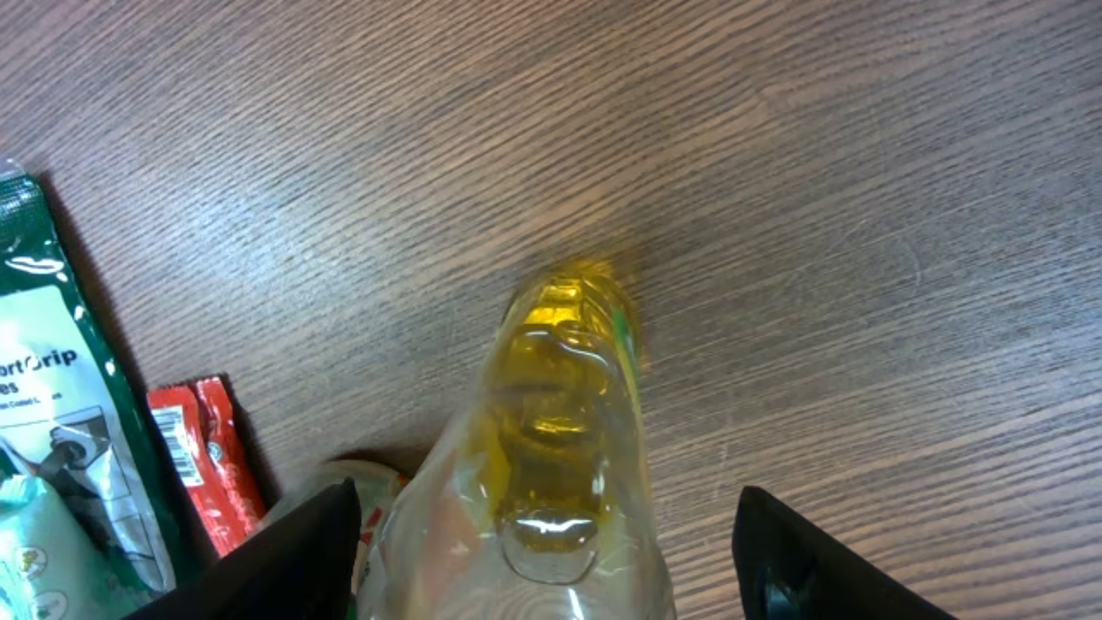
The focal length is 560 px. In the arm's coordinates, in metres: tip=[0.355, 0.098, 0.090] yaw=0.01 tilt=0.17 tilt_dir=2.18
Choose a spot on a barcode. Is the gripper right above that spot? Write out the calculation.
Barcode: at (166, 415)
Where the gripper would land: (576, 328)
Offset right in the image ~ -0.158 m
Offset up in the image ~ -0.040 m
Image right, in the arm's axes = (cos(yaw), sin(yaw)) = (cos(0.01), sin(0.01)) = (1.000, 0.010)
Image up, in the arm's axes = (-sin(yaw), cos(yaw)) = (-0.010, 1.000)
Move = offset right * image right + offset up * image up = -0.158 * (1.000, 0.010) + (-0.040) * (-0.010, 1.000) = (-0.158, -0.042) m
Target = tip + move = (0.355, 0.098) + (-0.158, -0.042) = (0.197, 0.056) m
Length of the move = sqrt((-0.158)**2 + (-0.042)**2) = 0.163 m
Lined up (within 0.02 m)? 0.163 >= 0.02, so no
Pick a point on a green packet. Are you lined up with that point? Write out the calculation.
Green packet: at (74, 438)
Where the gripper would land: (576, 328)
Offset right in the image ~ -0.193 m
Offset up in the image ~ -0.048 m
Image right, in the arm's axes = (cos(yaw), sin(yaw)) = (cos(0.01), sin(0.01)) = (1.000, 0.010)
Image up, in the arm's axes = (-sin(yaw), cos(yaw)) = (-0.010, 1.000)
Move = offset right * image right + offset up * image up = -0.193 * (1.000, 0.010) + (-0.048) * (-0.010, 1.000) = (-0.193, -0.050) m
Target = tip + move = (0.355, 0.098) + (-0.193, -0.050) = (0.162, 0.048) m
Length of the move = sqrt((-0.193)**2 + (-0.050)**2) = 0.199 m
Lined up (within 0.02 m)? 0.199 >= 0.02, so no
